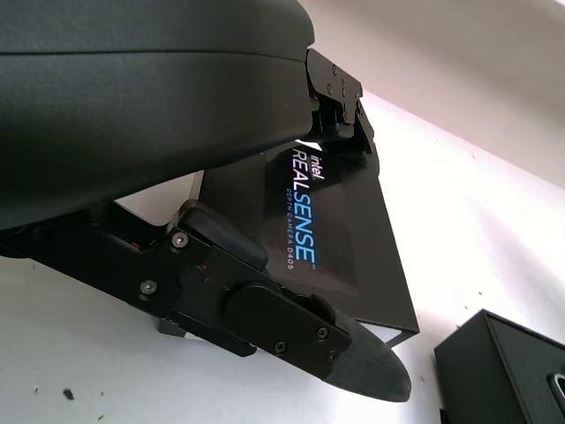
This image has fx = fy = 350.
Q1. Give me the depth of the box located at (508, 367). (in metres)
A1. 0.133 m

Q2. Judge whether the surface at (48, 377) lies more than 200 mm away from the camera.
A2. no

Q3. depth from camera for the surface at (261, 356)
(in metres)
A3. 0.132 m

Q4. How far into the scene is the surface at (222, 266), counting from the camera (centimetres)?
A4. 8.2 cm

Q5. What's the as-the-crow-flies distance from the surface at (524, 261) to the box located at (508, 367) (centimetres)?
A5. 18.4 cm

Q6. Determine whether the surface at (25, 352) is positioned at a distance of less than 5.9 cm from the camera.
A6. no

